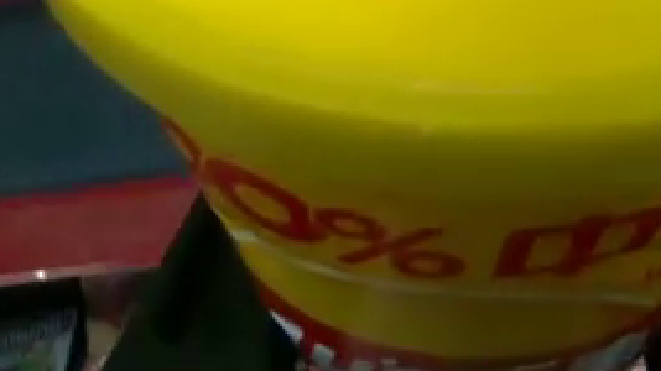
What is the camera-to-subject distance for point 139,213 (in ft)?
1.17

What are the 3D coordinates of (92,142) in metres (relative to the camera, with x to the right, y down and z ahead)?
(-0.108, -0.020, 0.377)

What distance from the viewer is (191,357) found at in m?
0.08

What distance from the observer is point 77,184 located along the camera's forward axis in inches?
14.04

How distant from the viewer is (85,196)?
0.35 m

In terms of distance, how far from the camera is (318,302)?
0.07m

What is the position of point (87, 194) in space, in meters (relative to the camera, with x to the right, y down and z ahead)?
(-0.102, 0.003, 0.353)

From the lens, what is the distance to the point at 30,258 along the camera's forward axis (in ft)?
1.19

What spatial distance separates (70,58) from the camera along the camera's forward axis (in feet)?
1.42

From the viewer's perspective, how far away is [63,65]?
0.43 meters

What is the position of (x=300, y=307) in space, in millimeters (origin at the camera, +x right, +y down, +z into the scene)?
(-2, 11, 72)

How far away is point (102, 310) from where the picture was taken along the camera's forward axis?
2.653ft
